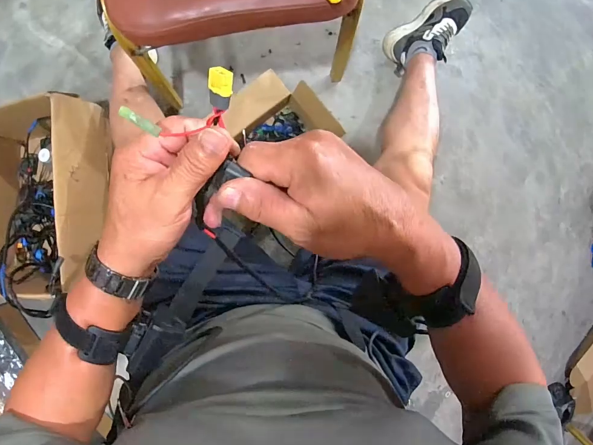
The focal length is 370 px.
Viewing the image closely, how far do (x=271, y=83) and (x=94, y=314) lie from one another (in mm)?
645

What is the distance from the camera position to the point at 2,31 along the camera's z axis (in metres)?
0.804

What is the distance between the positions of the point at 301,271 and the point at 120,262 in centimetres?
35.7

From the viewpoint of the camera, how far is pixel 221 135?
0.729 feet

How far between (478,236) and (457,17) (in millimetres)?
557

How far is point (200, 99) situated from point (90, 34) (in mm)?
398

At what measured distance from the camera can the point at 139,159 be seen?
0.225 metres

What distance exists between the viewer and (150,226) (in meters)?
0.226

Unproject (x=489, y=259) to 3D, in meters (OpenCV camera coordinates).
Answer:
(0.558, 0.091, 0.953)

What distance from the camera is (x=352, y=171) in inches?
9.13

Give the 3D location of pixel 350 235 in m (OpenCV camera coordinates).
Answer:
(0.035, 0.008, 0.234)

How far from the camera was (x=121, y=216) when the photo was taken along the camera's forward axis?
0.736ft

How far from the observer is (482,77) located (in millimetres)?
917

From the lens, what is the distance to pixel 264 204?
235mm

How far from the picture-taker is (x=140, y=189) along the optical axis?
22.2cm

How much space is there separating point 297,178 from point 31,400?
28.8cm

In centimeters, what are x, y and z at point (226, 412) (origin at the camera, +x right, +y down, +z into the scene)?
(-4.5, 13.7, 24.2)
